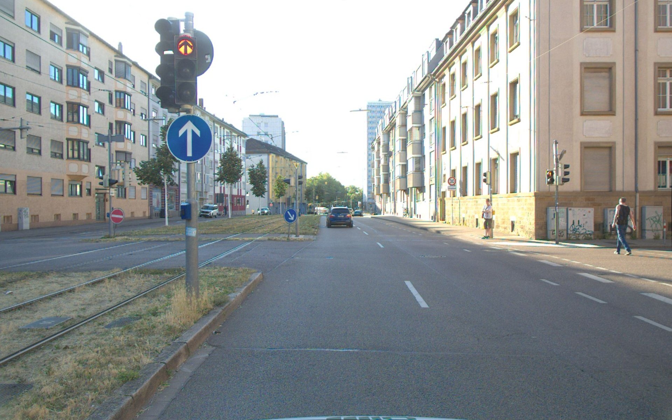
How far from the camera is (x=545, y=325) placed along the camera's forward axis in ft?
24.4

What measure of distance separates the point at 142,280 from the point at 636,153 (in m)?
22.3

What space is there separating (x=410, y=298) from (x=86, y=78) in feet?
147

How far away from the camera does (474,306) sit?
28.3ft

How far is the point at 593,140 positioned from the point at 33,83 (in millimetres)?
36317

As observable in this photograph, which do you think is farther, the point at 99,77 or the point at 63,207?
the point at 99,77

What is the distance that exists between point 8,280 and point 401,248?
1245 cm

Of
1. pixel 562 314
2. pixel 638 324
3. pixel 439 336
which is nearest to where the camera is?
pixel 439 336

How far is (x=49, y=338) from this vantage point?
6.30m

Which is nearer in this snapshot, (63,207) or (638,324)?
(638,324)

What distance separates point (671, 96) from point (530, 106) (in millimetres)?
6720

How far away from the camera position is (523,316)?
7968 millimetres

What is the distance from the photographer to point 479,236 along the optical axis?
27.5 metres

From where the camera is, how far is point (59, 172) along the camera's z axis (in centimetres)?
4330

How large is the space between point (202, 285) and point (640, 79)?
23028 millimetres

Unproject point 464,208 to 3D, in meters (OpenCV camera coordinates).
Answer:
(8.17, 0.10, 37.50)

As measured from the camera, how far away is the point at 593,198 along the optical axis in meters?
25.1

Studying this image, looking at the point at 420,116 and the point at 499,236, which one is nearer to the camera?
the point at 499,236

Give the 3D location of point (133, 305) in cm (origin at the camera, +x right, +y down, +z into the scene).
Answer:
(-306, 138, 830)

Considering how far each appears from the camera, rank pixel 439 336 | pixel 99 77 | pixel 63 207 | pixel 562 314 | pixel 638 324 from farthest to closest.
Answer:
pixel 99 77 > pixel 63 207 > pixel 562 314 > pixel 638 324 > pixel 439 336

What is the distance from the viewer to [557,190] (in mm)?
23329

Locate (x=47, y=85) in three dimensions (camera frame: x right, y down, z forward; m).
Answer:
(-21.65, -8.51, 41.66)

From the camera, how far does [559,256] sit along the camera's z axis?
1675 centimetres
